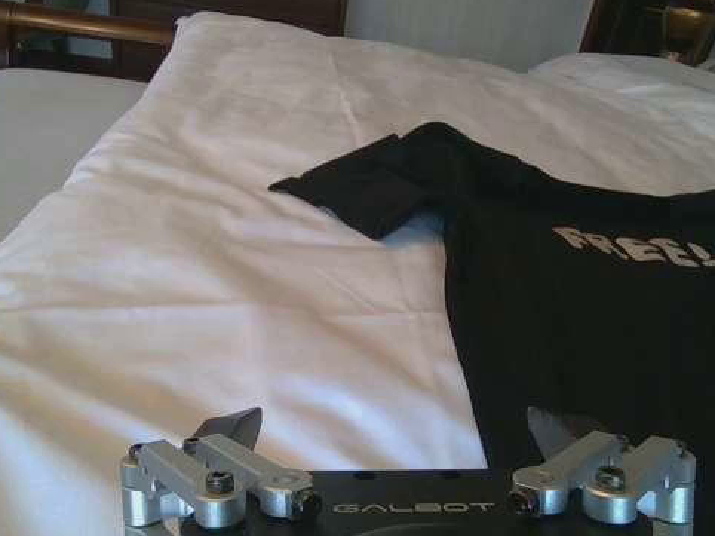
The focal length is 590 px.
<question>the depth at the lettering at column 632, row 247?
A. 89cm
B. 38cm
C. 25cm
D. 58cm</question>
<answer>D.</answer>
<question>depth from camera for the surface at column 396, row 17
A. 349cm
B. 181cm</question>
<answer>A.</answer>
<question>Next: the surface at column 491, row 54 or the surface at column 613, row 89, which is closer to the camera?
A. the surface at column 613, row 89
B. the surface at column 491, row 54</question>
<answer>A.</answer>
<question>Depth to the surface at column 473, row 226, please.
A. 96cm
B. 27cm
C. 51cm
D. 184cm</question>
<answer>C.</answer>
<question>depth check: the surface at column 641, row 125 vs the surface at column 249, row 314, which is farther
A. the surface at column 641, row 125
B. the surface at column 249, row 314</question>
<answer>A.</answer>
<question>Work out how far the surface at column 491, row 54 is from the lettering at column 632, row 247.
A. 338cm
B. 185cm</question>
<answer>A.</answer>
